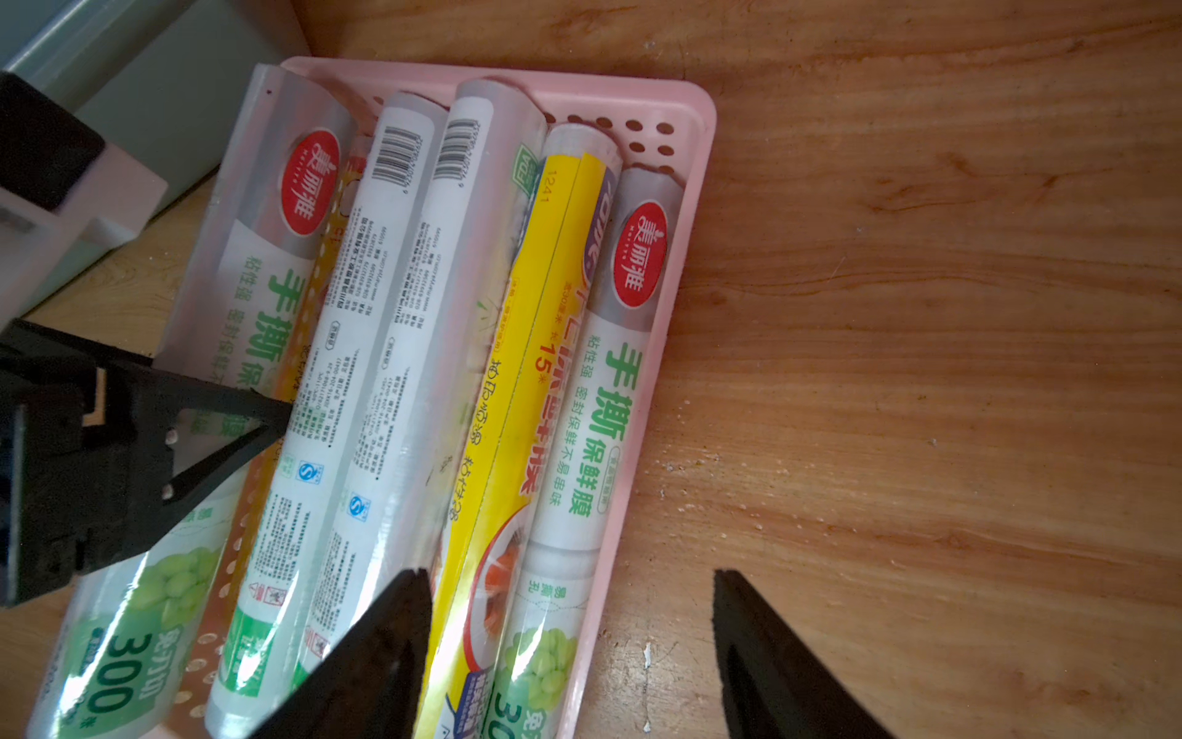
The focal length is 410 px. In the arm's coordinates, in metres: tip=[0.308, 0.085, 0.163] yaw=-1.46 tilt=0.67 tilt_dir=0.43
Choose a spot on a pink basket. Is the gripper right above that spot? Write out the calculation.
Pink basket: pixel (659, 116)
Spot straight below the gripper: (623, 533)
Offset right in the image ~ 0.017 m
Offset up in the image ~ 0.168 m
Image right, in the arm's axes = (cos(yaw), sin(yaw)) = (cos(-1.46), sin(-1.46)) = (0.111, -0.994)
Image up, in the arm's axes = (-sin(yaw), cos(yaw)) = (0.994, 0.111)
Move = offset right * image right + offset up * image up = 0.017 * (0.111, -0.994) + 0.168 * (0.994, 0.111) = (0.169, 0.002) m
New position = tip + move = (0.308, 0.085) + (0.169, 0.002) = (0.477, 0.087) m
Distance to move = sqrt(0.169**2 + 0.002**2) = 0.169 m
Lined up (within 0.02 m)? 0.169 >= 0.02, so no
